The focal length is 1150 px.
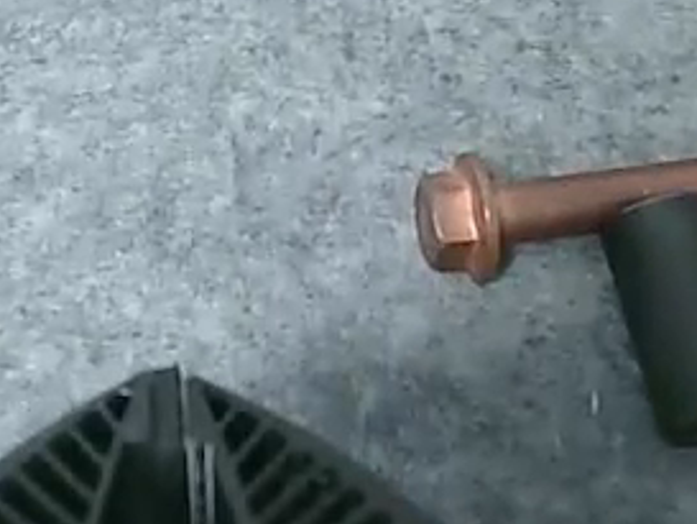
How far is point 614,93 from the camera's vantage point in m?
0.203

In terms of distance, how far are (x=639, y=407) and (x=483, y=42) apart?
7.0 cm

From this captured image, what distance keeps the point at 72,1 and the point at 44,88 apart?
0.020m

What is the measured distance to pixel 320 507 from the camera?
0.331ft

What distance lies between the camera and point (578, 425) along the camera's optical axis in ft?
0.589

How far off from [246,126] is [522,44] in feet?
0.169

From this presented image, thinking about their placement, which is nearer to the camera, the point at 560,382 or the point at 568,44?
the point at 560,382

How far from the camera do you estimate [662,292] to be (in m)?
0.173

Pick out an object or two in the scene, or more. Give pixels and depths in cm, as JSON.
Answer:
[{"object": "bolt", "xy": [611, 195], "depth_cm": 18.3}]

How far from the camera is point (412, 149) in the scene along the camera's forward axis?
0.654 feet

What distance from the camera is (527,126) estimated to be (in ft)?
0.658

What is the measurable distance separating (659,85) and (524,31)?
2.5 centimetres

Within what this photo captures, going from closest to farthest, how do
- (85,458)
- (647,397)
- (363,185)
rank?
(85,458) < (647,397) < (363,185)

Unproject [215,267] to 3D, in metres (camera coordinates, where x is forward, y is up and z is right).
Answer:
(0.191, -0.001, -0.022)

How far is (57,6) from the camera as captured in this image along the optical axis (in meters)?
0.214

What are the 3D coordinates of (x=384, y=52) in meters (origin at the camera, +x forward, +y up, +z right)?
(0.208, 0.038, 0.006)

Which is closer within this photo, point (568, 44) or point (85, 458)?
point (85, 458)

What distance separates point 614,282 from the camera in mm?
189
